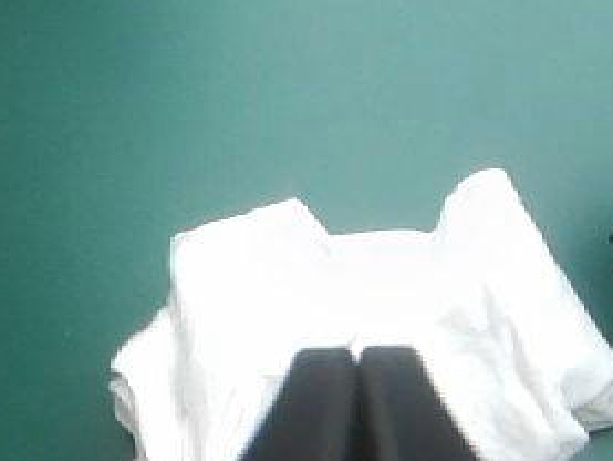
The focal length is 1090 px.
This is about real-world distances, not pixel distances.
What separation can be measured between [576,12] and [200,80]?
215 mm

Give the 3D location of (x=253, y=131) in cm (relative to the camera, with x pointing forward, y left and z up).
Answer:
(58.1, 2.8, 5.3)

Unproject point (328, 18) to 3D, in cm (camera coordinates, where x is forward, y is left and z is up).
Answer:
(61.2, -1.2, 12.0)

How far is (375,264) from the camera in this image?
1.707 ft

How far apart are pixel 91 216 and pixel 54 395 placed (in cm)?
9.3

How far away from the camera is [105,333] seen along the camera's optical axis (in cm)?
53.6

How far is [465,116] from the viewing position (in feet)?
1.89

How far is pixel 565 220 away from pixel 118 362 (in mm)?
228

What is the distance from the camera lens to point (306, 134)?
578mm

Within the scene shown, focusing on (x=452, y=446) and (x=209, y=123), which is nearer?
(x=452, y=446)

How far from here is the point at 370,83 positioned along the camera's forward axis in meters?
0.59

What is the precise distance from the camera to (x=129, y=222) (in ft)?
1.84

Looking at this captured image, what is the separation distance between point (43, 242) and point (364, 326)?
0.566 ft

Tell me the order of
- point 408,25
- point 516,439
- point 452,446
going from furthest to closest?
point 408,25 → point 516,439 → point 452,446

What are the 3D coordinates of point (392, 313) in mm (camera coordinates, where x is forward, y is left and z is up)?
(506, -40, -38)

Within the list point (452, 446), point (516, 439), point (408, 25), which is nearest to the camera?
point (452, 446)

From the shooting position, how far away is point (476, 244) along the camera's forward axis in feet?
1.70

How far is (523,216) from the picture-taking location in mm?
521

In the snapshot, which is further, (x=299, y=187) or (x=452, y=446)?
(x=299, y=187)

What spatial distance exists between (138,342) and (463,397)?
0.481 feet

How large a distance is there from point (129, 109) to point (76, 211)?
6.5 centimetres

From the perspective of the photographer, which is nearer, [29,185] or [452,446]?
[452,446]

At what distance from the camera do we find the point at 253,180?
56.8 centimetres
